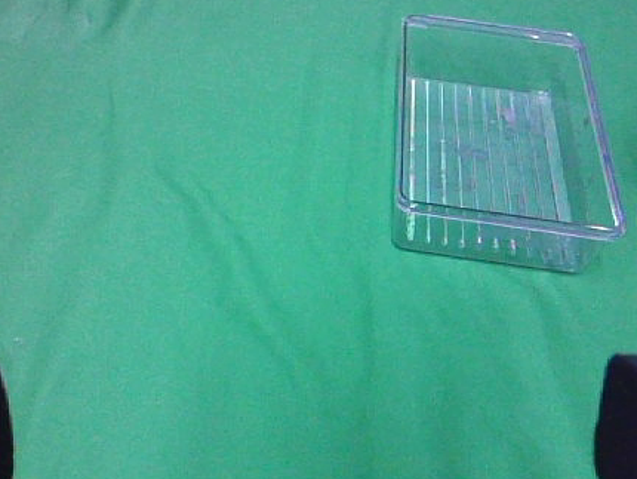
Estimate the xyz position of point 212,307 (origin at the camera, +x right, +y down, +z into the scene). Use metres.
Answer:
(-0.061, 0.039, 0.419)

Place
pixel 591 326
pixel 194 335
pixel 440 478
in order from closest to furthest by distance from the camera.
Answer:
pixel 440 478, pixel 194 335, pixel 591 326

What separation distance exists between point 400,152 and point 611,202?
130 mm

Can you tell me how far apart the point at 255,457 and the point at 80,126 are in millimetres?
258

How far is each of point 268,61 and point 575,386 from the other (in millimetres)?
317

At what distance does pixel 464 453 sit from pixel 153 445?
0.159m

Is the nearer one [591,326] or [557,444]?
[557,444]

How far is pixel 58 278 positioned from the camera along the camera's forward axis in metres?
0.418

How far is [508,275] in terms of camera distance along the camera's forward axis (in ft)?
1.506

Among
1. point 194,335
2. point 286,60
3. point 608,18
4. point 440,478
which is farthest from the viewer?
point 608,18

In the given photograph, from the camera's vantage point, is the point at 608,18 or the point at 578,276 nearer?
the point at 578,276

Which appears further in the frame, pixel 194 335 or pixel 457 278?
pixel 457 278

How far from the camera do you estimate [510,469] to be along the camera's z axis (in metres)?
0.382

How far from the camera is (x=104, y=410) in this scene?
0.375 meters

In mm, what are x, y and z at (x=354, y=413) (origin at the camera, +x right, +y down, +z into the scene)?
(19, 92, 391)

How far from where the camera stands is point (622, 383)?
4.50 inches

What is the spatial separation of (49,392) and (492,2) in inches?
19.08

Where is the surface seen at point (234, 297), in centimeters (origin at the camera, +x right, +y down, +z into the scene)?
(-4.9, 3.4, 42.4)

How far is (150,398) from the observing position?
382 millimetres

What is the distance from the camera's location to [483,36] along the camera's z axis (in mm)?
547

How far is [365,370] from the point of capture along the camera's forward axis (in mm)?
406

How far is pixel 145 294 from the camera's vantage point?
16.48 inches
